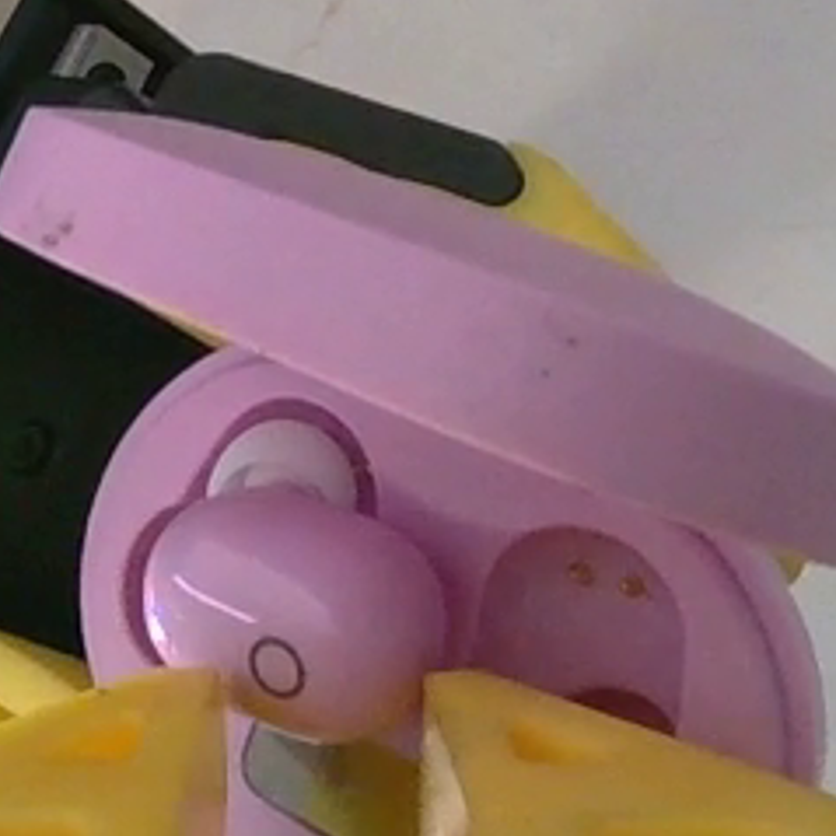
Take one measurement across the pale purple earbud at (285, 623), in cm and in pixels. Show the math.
True size: about 1.5 cm
Opposite edges: (246, 706), (341, 507)
Apparent size = sqrt((341 - 246)^2 + (706 - 507)^2) = 221 px
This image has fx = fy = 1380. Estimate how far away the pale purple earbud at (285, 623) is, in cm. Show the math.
Distance from the camera = focal length * true size / apparent size = 1380 * 1.5 / 221 = 9.4 cm
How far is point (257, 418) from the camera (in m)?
0.11
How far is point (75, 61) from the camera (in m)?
0.17
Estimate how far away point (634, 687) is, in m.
0.10
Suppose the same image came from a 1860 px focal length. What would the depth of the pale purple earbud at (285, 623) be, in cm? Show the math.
Distance from the camera = focal length * true size / apparent size = 1860 * 1.5 / 221 = 12.6 cm
